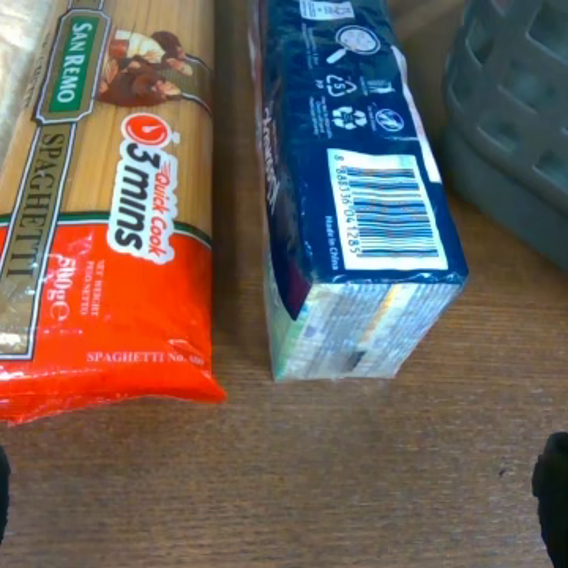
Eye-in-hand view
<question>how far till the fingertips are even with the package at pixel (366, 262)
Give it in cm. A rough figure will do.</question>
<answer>I'd say 6 cm.</answer>
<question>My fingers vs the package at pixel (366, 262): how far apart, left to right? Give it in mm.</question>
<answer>For the package at pixel (366, 262): 23 mm to the right.</answer>
